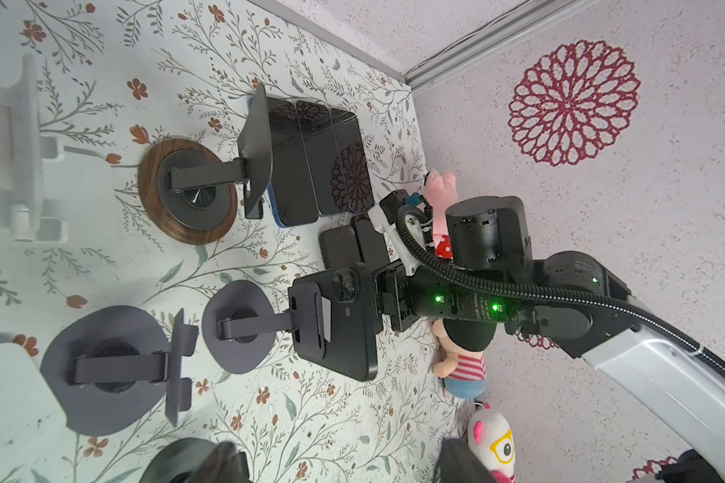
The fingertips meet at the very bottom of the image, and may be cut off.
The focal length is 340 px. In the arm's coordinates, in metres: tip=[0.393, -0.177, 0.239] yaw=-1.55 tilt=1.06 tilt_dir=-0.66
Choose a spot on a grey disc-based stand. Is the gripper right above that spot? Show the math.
Grey disc-based stand: pixel (111, 364)
Going straight down, the gripper lands at: (90, 405)
Offset right in the picture ~ 0.001 m
Offset up in the picture ~ 0.026 m
Picture right, in the arm's axes = (cos(yaw), sin(yaw)) = (cos(-1.55), sin(-1.55)) = (0.021, -1.000)
Picture up, in the arm's axes = (-sin(yaw), cos(yaw)) = (1.000, 0.021)
Move = offset right * picture right + offset up * picture up = 0.001 * (0.021, -1.000) + 0.026 * (1.000, 0.021) = (0.026, 0.000) m
Goal = tip + move = (0.393, -0.177) + (0.026, 0.000) = (0.419, -0.177) m
Distance to move = sqrt(0.026**2 + 0.000**2) = 0.026 m
Lined up (within 0.02 m)? 0.026 >= 0.02, so no
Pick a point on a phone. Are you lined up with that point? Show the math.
Phone: pixel (289, 190)
Going straight down, the gripper lands at: (90, 405)
Offset right in the picture ~ 0.166 m
Offset up in the picture ~ 0.217 m
Picture right, in the arm's axes = (cos(yaw), sin(yaw)) = (cos(-1.55), sin(-1.55)) = (0.021, -1.000)
Picture up, in the arm's axes = (-sin(yaw), cos(yaw)) = (1.000, 0.021)
Move = offset right * picture right + offset up * picture up = 0.166 * (0.021, -1.000) + 0.217 * (1.000, 0.021) = (0.220, -0.161) m
Goal = tip + move = (0.393, -0.177) + (0.220, -0.161) = (0.613, -0.338) m
Distance to move = sqrt(0.220**2 + (-0.161)**2) = 0.273 m
Lined up (within 0.02 m)? 0.273 >= 0.02, so no
